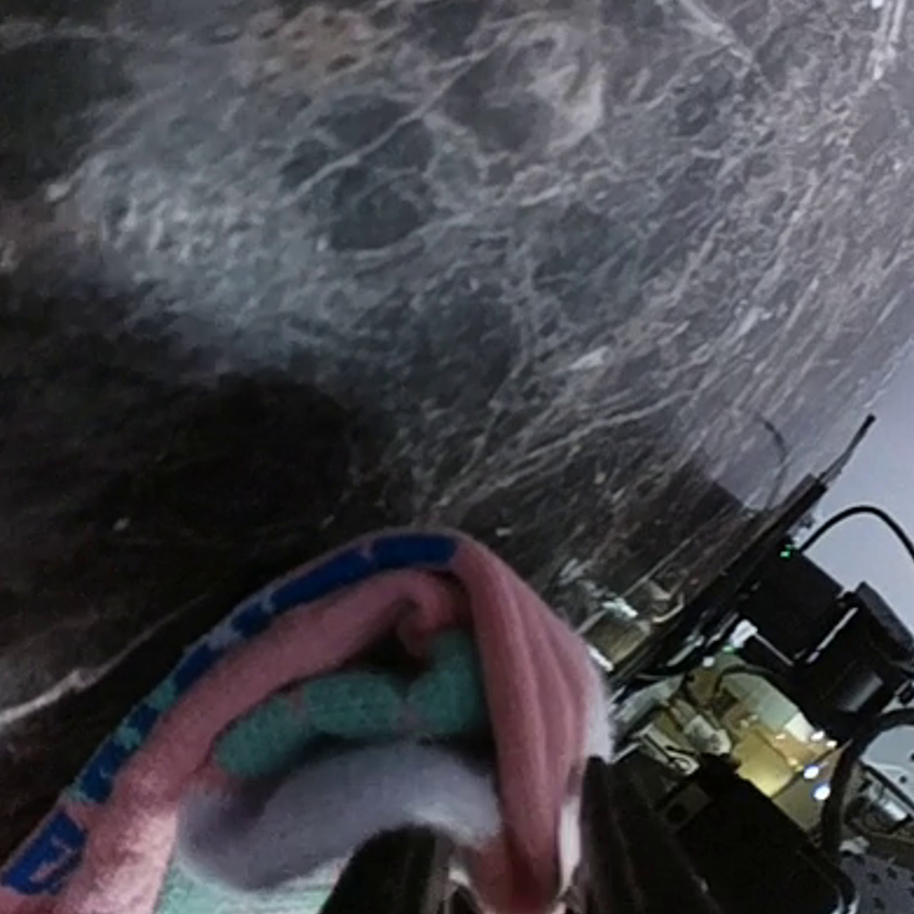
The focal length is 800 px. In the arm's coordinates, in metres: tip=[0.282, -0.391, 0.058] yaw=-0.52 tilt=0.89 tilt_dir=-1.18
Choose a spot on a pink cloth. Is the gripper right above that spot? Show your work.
Pink cloth: pixel (548, 704)
Going straight down, the gripper lands at: (309, 590)
Gap right in the image ≈ 0.008 m
Gap up in the image ≈ 0.025 m (measured parallel to the ground, though from here the point appears below the landing spot)
Image right, in the arm's axes = (cos(yaw), sin(yaw)) = (cos(-0.52), sin(-0.52)) = (0.868, -0.497)
Image up, in the arm's axes = (-sin(yaw), cos(yaw)) = (0.497, 0.868)
Move = gap right × image right + gap up × image up = 0.008 × (0.868, -0.497) + 0.025 × (0.497, 0.868) = (0.019, 0.018) m
Target = tip + move = (0.282, -0.391) + (0.019, 0.018) = (0.301, -0.373) m
Length of the move = √(0.019² + 0.018²) = 0.026 m
Lined up (within 0.02 m)? 0.026 ≥ 0.02, so no
